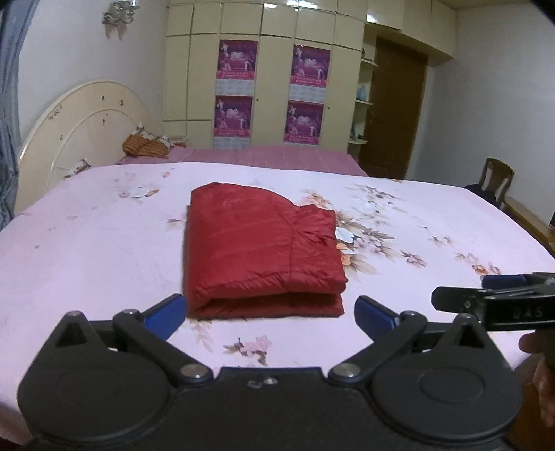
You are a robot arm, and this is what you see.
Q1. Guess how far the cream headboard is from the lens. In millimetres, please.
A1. 1093mm

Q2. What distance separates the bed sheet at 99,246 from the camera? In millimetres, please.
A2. 392mm

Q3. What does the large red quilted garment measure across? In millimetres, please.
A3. 231mm

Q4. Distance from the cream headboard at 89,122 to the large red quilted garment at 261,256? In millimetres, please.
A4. 1457mm

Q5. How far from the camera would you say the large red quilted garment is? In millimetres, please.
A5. 328mm

